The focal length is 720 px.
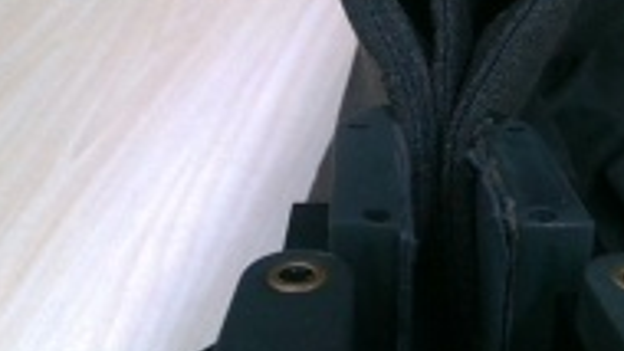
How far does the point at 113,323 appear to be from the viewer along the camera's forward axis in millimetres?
336

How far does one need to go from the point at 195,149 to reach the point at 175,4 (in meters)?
0.10

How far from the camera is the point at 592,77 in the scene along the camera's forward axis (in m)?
0.34

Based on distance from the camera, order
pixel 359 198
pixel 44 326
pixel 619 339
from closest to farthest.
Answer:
pixel 619 339 → pixel 359 198 → pixel 44 326

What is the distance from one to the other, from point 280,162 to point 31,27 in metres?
0.17

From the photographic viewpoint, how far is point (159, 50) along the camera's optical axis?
0.40m

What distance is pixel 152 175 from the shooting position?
14.40 inches

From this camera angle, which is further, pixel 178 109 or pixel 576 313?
pixel 178 109

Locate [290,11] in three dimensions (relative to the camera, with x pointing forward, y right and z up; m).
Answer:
(0.401, -0.012, 0.093)

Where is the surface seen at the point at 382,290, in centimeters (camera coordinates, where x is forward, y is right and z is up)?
(8.1, 0.8, -1.3)

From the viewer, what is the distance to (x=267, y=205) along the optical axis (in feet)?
1.16

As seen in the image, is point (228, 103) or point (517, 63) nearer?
point (517, 63)

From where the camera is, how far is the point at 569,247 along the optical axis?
0.08 metres

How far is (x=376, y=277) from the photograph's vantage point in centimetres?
8.1

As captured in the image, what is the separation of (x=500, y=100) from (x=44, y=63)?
0.35 m

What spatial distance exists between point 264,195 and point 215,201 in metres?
0.02

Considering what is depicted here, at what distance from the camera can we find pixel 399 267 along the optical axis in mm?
80
